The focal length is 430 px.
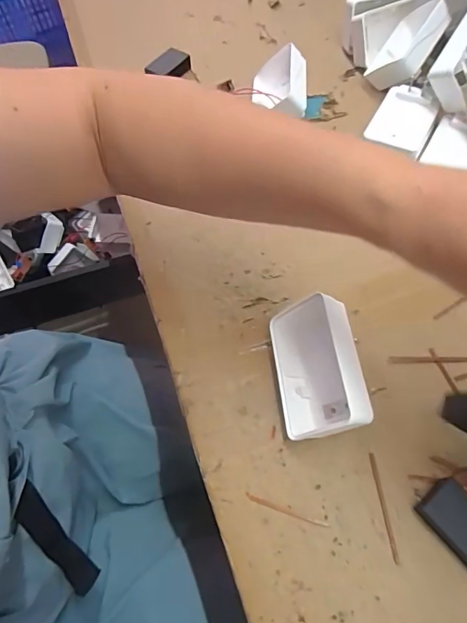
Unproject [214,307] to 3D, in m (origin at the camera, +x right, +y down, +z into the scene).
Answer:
(-0.016, -0.004, 0.354)

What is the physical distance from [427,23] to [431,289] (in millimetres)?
279

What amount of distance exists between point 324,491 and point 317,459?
0.019 metres

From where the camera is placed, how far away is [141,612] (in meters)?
0.408

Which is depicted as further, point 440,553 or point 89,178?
point 440,553

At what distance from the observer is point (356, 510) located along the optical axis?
11.40 inches

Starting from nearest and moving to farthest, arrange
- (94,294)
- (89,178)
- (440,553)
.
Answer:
1. (89,178)
2. (440,553)
3. (94,294)

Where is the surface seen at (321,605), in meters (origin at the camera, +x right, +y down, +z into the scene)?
(0.051, 0.171, 0.268)

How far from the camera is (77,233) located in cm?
67.0

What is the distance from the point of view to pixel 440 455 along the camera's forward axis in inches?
11.92

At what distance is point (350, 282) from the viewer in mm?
359

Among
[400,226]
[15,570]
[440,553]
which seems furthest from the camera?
[15,570]

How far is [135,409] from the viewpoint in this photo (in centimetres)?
48.2

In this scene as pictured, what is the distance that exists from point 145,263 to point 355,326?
182mm

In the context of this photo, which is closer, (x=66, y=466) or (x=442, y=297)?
(x=442, y=297)

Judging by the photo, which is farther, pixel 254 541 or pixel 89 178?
pixel 254 541

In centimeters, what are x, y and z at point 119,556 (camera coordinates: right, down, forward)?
(-11.6, 24.4, 44.7)

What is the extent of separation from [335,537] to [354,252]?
212 mm

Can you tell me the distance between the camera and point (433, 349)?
33.5 cm

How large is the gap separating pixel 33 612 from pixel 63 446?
0.404 feet

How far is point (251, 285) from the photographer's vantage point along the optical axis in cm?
36.3

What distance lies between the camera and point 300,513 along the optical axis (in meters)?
0.288

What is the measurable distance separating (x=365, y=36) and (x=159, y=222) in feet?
1.085
